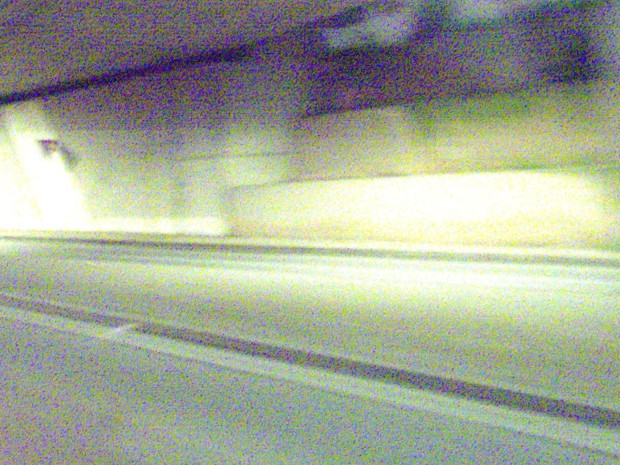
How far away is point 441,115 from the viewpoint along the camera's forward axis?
15.7 metres

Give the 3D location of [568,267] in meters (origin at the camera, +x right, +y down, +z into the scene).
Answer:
(4.09, 0.52, 11.41)

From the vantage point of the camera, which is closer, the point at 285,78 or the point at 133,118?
the point at 285,78

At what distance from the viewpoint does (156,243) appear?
1689 cm

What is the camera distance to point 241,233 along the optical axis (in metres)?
17.5

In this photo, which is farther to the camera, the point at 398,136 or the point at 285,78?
the point at 285,78

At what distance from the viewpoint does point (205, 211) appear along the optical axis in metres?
18.1

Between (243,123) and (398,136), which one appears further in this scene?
(243,123)

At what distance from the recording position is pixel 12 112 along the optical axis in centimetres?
2217

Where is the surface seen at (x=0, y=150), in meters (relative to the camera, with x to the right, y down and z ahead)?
(-11.42, -2.93, 22.64)

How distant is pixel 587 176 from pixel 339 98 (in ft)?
23.9

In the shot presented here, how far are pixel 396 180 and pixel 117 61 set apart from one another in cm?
850

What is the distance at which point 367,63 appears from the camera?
17878mm

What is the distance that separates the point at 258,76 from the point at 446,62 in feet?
15.9

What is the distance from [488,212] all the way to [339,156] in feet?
14.5

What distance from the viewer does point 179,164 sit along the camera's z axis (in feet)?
60.6

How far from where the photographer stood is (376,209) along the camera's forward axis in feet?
50.6

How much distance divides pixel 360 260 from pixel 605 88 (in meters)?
5.99

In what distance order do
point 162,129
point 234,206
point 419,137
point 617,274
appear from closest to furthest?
point 617,274
point 419,137
point 234,206
point 162,129

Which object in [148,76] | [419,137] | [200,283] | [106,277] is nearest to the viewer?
[200,283]

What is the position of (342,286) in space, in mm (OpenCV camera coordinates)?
(389, 657, 8483)

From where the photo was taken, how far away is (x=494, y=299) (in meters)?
7.50

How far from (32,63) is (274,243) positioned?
329 inches
